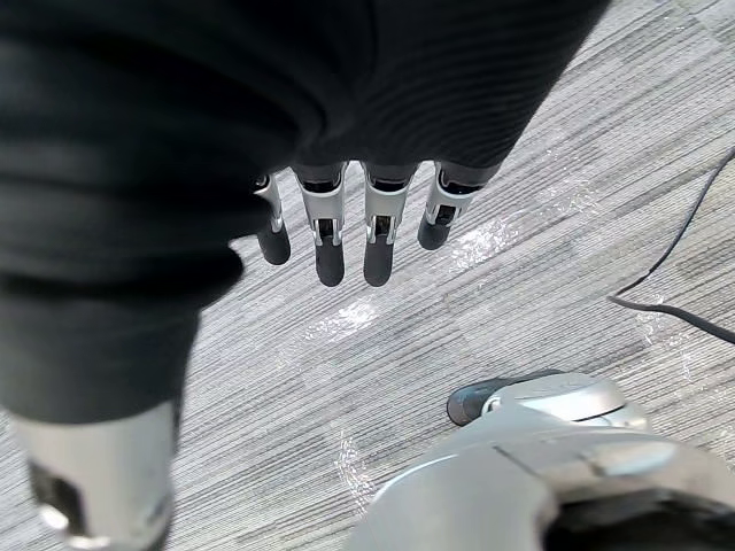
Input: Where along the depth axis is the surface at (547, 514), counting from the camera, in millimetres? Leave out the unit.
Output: 106
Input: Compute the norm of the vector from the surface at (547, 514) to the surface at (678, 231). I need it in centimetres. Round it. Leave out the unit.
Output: 53
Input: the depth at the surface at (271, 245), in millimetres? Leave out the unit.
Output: 163
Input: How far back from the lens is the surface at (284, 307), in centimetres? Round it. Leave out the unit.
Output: 64
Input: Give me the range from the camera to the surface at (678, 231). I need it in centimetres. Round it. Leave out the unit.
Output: 46
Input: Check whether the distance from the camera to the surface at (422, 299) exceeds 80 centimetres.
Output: no
